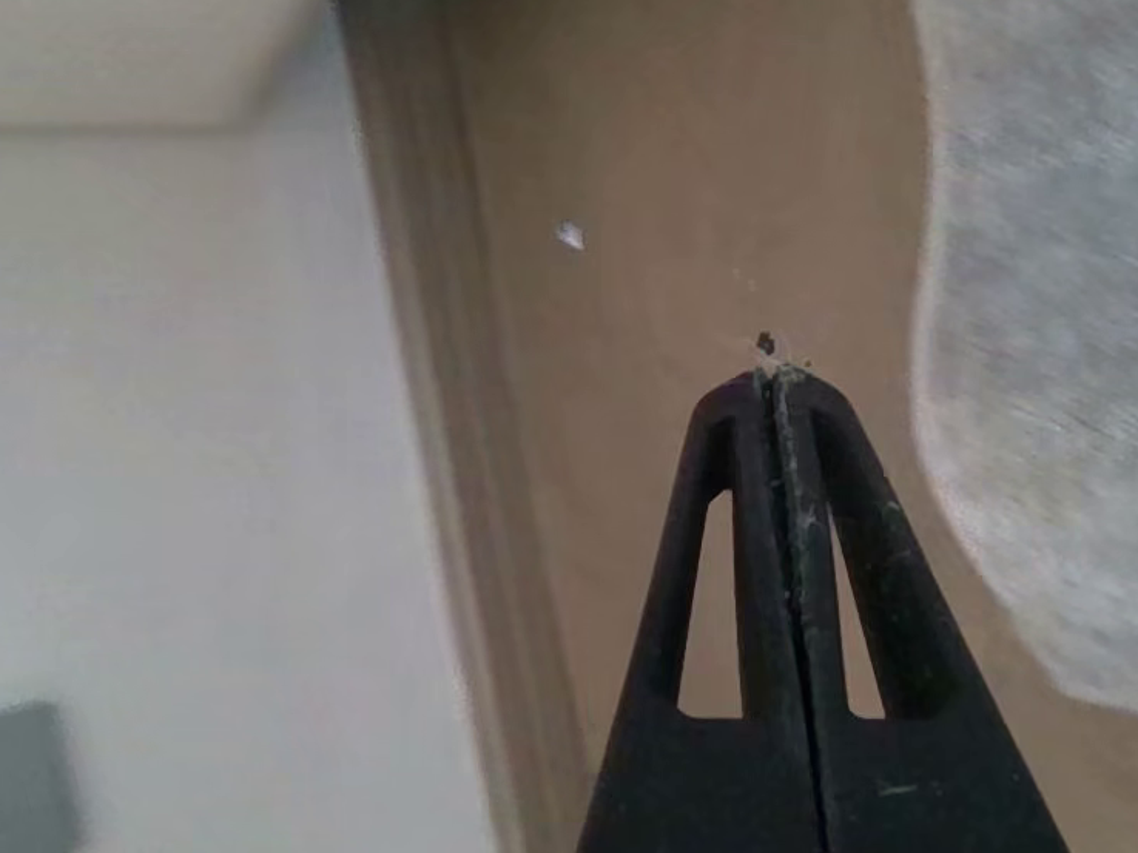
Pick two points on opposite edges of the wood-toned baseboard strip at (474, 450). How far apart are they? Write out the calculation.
True size ≈ 6.1 cm
Opposite edges: (426, 459), (519, 443)
Size in the image = √((519 - 426)² + (459 - 443)²) = 94 px
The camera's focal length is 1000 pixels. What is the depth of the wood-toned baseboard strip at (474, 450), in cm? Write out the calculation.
Depth = focal length · true size / size in the image = 1000 · 6.1 / 94 = 64.9 cm
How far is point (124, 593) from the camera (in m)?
0.54
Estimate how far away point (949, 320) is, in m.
0.37
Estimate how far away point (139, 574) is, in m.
0.55
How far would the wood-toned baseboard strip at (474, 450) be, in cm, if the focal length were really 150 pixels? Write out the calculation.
Depth = focal length · true size / size in the image = 150 · 6.1 / 94 = 9.7 cm
